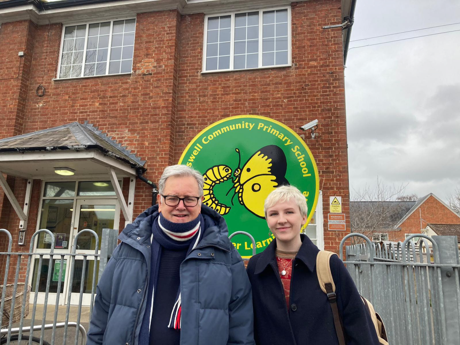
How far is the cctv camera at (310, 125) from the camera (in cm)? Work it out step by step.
Edge pixels: (300, 129), (318, 120)
Actual size ~ 40.3 cm
Apparent size = sqrt((318 - 300)**2 + (129 - 120)**2) = 20 px
Focal length ~ 320 px
Depth = focal length * actual size / apparent size = 320 * 40.3 / 20 = 644.8 cm
